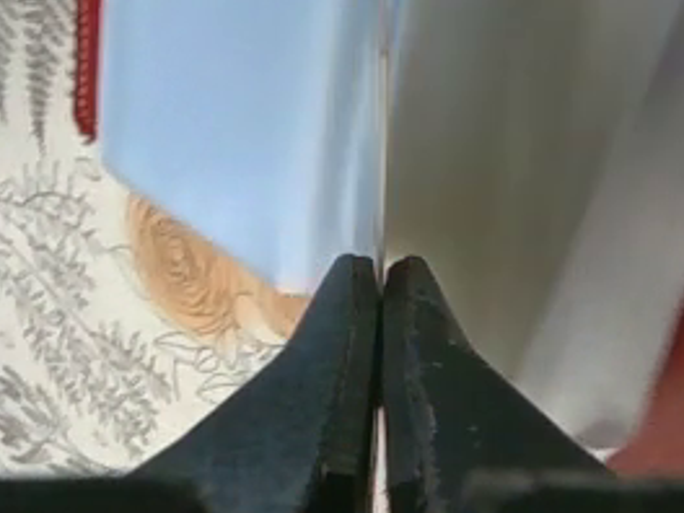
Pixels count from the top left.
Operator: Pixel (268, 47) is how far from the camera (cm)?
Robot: 19.2
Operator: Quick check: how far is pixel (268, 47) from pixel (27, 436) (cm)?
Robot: 20.3
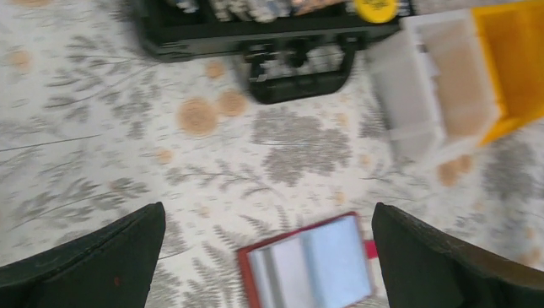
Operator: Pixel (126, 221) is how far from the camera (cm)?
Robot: 11.7
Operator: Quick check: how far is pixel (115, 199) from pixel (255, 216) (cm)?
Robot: 13.8
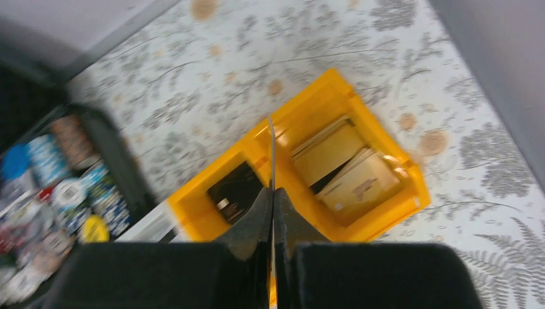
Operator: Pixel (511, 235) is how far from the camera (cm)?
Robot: 31.4
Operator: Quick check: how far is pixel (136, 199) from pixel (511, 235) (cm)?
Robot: 46.6
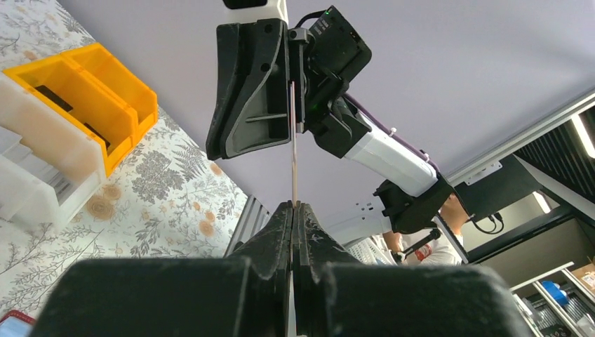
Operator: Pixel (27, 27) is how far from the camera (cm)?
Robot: 56.9
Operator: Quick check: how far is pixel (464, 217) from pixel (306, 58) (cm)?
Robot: 94.5
